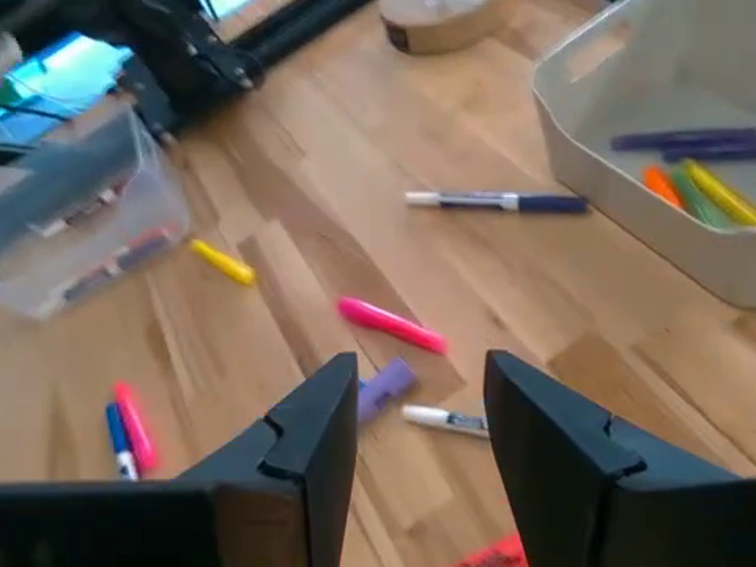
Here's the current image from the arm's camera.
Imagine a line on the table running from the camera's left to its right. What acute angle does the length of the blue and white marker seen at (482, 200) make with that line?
approximately 17°
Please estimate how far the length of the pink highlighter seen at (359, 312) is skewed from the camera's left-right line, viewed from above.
approximately 30°
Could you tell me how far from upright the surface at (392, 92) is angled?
approximately 90°
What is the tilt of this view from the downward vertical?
approximately 37°
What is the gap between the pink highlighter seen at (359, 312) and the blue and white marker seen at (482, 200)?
approximately 9 cm
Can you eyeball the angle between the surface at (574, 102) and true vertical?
approximately 8°
